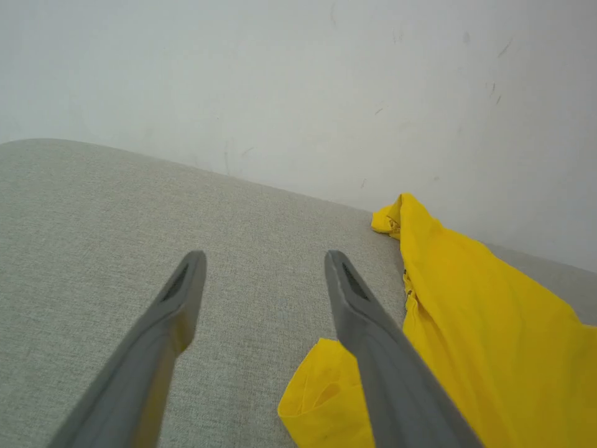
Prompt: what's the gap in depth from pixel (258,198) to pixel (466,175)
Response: 20 centimeters

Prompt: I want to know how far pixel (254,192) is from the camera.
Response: 39 centimeters

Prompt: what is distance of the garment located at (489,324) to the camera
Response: 27 centimeters

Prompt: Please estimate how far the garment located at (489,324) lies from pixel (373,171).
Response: 35 centimeters

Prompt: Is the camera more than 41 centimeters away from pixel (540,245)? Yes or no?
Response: Yes

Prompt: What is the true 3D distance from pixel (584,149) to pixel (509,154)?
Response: 13 centimeters

